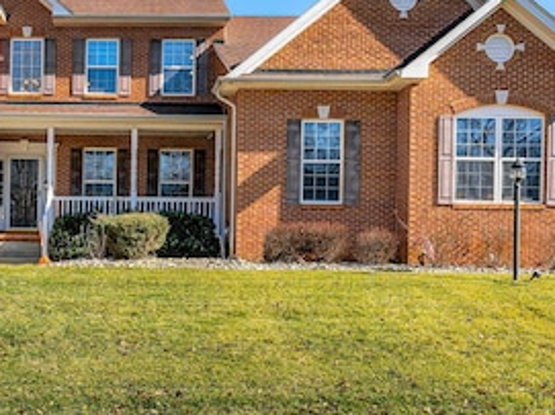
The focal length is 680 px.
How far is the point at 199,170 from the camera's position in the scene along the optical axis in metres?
19.1

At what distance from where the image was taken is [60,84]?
18.6 meters

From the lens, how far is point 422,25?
1717 cm

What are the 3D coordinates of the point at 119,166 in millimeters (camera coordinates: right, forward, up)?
(-4435, 18682, 1158)

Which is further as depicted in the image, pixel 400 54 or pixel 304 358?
pixel 400 54

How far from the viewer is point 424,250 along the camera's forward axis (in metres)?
15.9

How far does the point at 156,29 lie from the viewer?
62.5ft

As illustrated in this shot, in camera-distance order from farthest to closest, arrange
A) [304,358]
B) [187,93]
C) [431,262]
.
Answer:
[187,93]
[431,262]
[304,358]

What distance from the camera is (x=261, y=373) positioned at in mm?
8838

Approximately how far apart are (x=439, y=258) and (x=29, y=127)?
10303mm

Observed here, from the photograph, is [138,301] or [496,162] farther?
[496,162]

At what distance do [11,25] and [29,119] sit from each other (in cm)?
387

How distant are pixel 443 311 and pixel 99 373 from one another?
5667 mm

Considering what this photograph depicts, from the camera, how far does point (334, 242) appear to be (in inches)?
627

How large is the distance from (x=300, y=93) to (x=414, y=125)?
2647 millimetres

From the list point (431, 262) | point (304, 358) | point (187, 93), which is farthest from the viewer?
point (187, 93)

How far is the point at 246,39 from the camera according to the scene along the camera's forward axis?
65.9ft

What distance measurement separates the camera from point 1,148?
706 inches

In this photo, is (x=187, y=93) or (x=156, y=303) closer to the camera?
(x=156, y=303)

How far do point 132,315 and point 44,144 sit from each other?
9605 mm

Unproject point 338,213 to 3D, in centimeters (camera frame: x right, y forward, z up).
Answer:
(134, 1635, -13)

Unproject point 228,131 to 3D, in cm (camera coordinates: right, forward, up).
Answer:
(-134, 1798, 200)

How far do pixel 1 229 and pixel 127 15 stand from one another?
22.9ft
